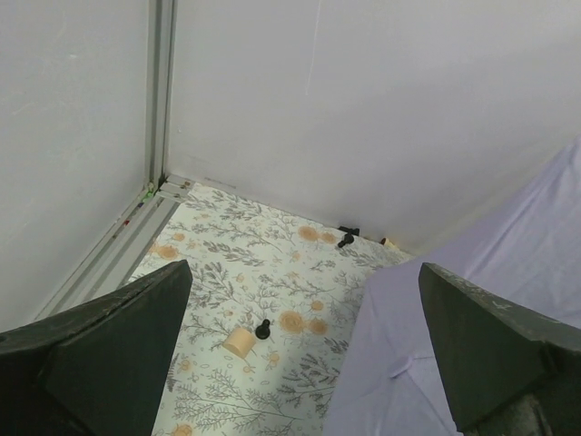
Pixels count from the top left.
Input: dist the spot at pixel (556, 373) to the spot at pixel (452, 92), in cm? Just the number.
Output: 59.7
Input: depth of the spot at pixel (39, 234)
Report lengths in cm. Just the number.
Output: 48.3
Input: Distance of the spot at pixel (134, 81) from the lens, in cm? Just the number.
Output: 58.9
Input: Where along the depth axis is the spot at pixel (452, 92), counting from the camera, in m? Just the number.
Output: 0.583
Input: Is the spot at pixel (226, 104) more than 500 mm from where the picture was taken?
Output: Yes
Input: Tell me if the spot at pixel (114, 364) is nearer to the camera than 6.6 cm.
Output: No
